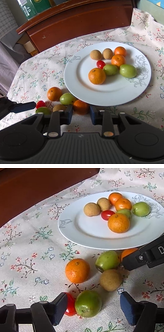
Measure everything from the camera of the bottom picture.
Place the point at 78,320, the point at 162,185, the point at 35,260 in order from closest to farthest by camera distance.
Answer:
the point at 78,320 < the point at 35,260 < the point at 162,185

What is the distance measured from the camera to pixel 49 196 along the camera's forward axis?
391 millimetres

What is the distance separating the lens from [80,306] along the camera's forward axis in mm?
152

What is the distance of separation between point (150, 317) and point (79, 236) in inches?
7.30

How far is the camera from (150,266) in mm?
115

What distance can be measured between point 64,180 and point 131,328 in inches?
15.13

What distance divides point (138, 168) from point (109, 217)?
0.223 m

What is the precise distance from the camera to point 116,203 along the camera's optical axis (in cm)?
28.2

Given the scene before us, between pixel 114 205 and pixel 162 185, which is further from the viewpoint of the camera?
pixel 162 185

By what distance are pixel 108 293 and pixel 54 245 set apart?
131 mm

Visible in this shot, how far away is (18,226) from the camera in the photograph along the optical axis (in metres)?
0.328

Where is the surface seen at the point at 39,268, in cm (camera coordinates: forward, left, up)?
(23.5, 6.8, -2.8)

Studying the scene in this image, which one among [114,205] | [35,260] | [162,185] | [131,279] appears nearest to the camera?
[131,279]

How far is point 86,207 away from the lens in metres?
0.285

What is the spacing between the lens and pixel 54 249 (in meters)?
0.258

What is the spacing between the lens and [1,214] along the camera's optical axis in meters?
0.325

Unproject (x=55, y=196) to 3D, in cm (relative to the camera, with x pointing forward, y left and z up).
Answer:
(39.4, 7.3, 14.6)

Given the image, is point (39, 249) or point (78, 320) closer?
point (78, 320)

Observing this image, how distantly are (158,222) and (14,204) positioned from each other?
31.6 cm

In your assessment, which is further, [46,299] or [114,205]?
[114,205]

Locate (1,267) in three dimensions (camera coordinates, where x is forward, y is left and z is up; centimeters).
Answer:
(25.8, 15.0, -3.0)

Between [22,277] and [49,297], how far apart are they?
0.064 meters

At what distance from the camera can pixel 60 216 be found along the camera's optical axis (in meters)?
0.297
